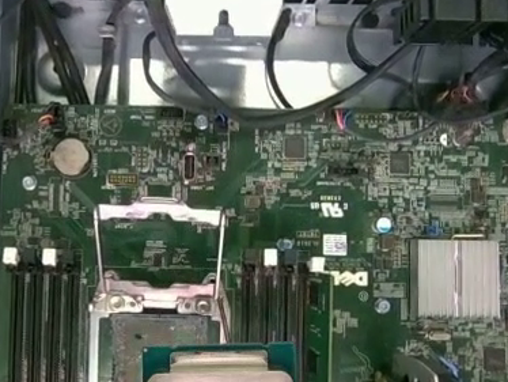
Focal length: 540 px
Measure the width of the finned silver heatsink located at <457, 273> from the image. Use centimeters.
4.5 centimeters
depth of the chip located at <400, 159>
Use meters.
0.297 meters
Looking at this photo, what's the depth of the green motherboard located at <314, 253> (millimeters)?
294 millimeters
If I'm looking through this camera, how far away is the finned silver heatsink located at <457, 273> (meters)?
0.283 meters
